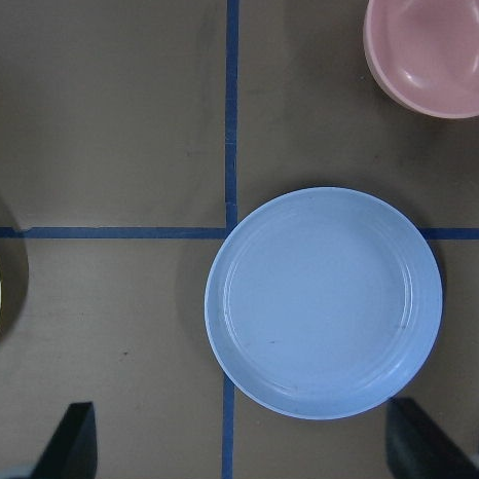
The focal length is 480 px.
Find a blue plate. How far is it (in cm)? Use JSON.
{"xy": [325, 290], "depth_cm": 42.0}
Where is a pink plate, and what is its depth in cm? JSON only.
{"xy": [448, 52], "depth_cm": 39.4}
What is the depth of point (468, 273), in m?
0.423
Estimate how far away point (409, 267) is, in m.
0.411
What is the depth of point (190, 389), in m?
0.435
